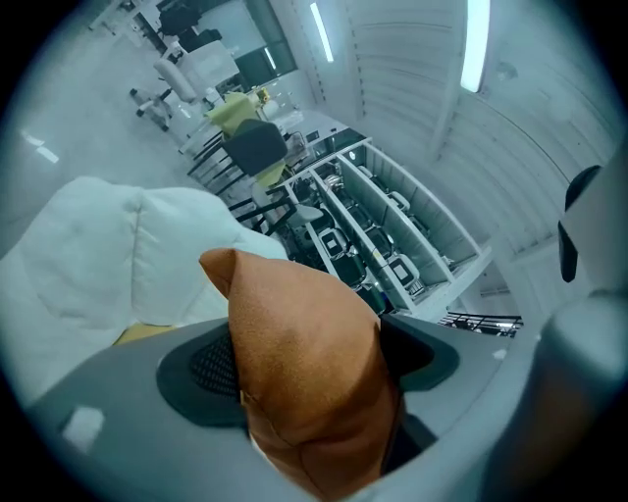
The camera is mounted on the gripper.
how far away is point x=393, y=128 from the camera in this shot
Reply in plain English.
Close to 2.09 m.

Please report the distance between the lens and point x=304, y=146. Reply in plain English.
The camera is 4.36 m from point x=304, y=146.

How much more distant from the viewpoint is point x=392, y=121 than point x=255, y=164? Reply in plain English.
Point x=392, y=121 sits 0.91 m further back.

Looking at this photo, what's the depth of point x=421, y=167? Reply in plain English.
It's roughly 1.95 m from the lens.

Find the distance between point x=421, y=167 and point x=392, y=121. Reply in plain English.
Roughly 1.02 m.

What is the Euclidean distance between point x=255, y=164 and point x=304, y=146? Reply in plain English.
Approximately 4.20 m.

